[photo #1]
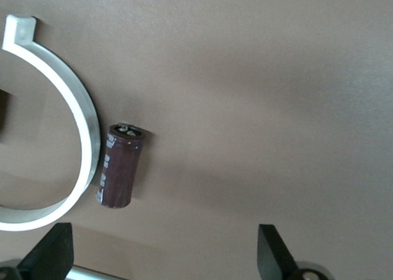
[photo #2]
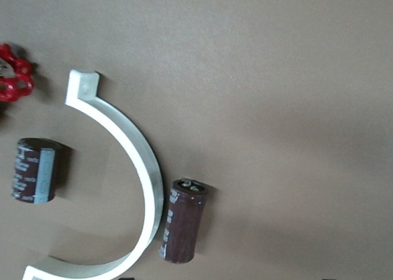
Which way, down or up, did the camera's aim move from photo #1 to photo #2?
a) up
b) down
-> a
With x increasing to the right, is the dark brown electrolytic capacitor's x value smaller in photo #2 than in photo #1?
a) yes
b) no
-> b
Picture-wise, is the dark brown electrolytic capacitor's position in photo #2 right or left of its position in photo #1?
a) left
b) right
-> b
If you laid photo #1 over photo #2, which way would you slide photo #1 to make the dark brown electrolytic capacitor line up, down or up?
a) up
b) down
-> b
